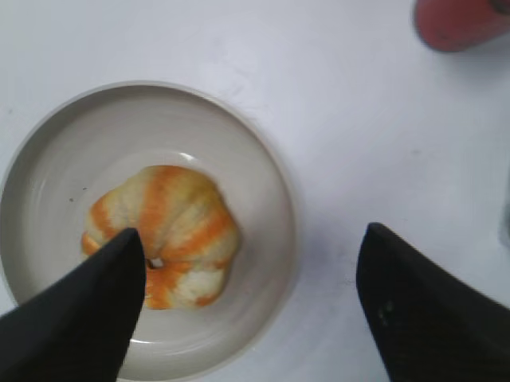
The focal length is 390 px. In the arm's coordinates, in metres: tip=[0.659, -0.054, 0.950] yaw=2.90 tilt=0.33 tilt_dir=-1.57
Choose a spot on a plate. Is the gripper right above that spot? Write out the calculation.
Plate: at (263, 183)
Spot straight below the gripper: (267, 188)
Error right in the picture ≈ -0.004 m
Error up in the picture ≈ 0.003 m
Picture right, in the arm's axes = (cos(yaw), sin(yaw)) = (cos(2.90), sin(2.90)) = (-0.971, 0.239)
Picture up, in the arm's axes = (-sin(yaw), cos(yaw)) = (-0.239, -0.971)
Move = error right · picture right + error up · picture up = -0.004 · (-0.971, 0.239) + 0.003 · (-0.239, -0.971) = (0.003, -0.004) m
Goal = tip + move = (0.659, -0.054) + (0.003, -0.004) = (0.662, -0.058) m
Length of the move = √(0.003² + (-0.004)²) = 0.005 m
Lined up (within 0.02 m)? 0.005 < 0.02, so yes
